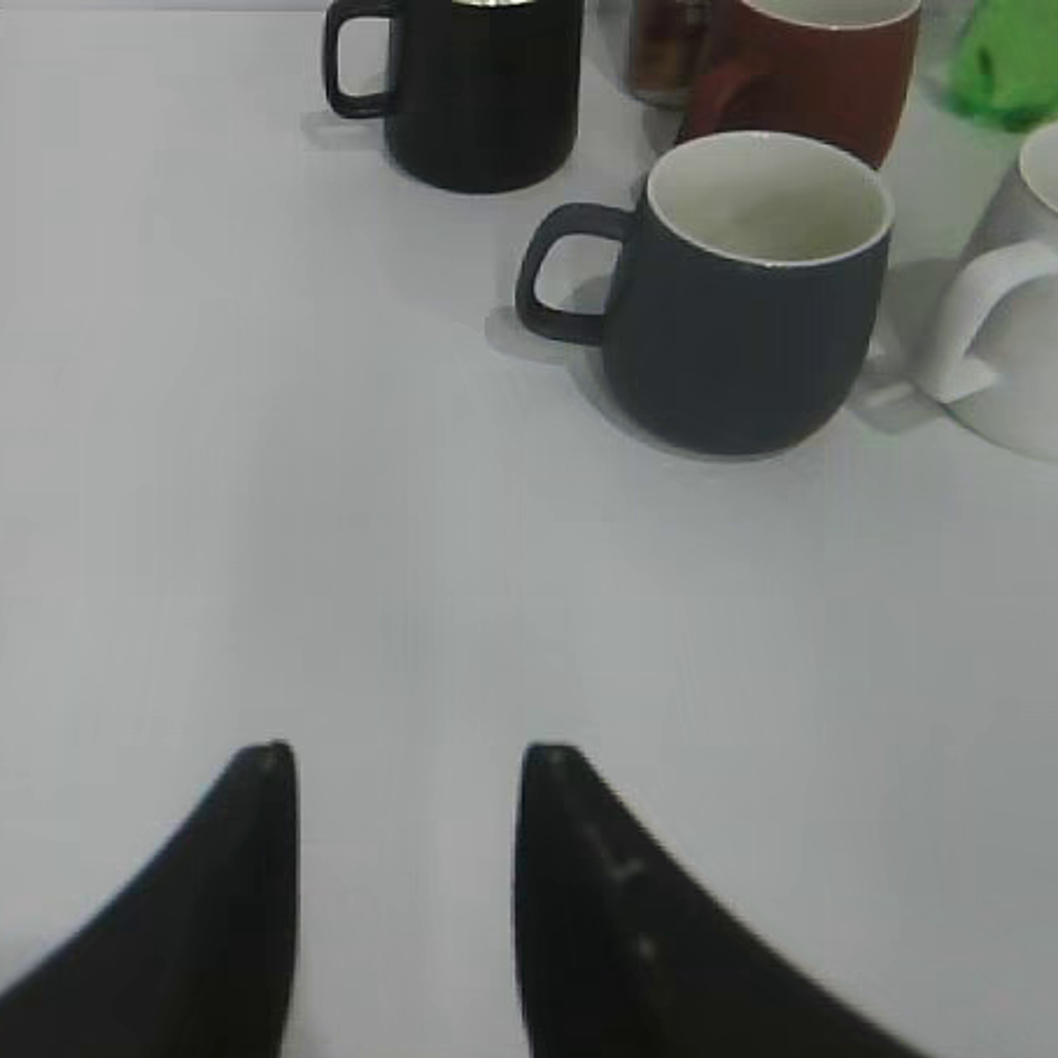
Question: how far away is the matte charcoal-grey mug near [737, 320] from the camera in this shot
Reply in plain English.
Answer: Close to 360 millimeters.

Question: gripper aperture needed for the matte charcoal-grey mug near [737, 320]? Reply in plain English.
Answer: roughly 117 millimeters

